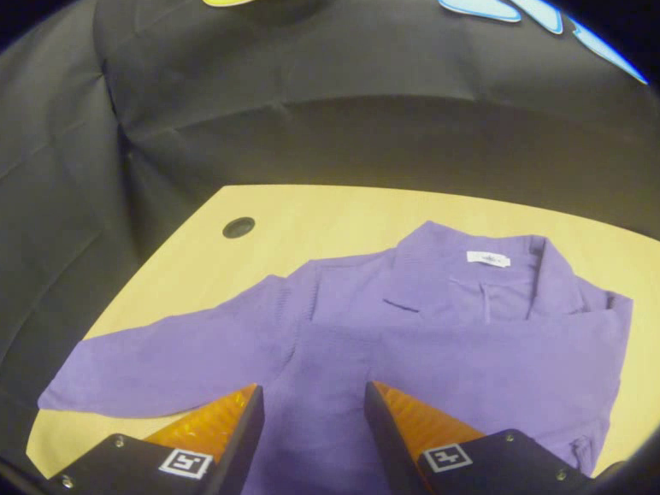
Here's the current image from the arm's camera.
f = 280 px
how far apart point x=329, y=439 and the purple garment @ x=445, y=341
Looks like 13.4 cm.
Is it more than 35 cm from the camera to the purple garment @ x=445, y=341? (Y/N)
N
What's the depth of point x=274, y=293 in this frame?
It's 28.9 cm away.
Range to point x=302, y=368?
Looks like 20.8 cm.
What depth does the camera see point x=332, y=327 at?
About 24.5 cm.
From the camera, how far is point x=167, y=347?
It's 25.0 cm away.
